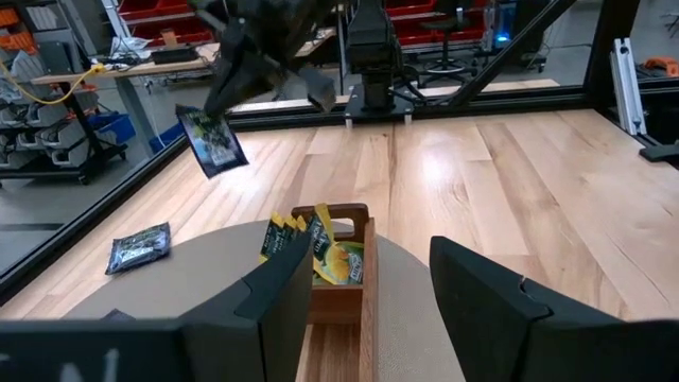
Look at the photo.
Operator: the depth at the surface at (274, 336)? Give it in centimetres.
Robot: 6.7 cm
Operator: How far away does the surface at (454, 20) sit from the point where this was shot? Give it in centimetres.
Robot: 318.4 cm
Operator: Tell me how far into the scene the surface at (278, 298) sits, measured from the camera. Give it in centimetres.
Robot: 6.9 cm
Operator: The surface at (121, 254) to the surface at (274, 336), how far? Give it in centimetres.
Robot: 39.6 cm
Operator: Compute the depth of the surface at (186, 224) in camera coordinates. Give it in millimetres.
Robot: 428 mm
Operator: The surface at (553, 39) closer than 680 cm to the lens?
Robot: yep
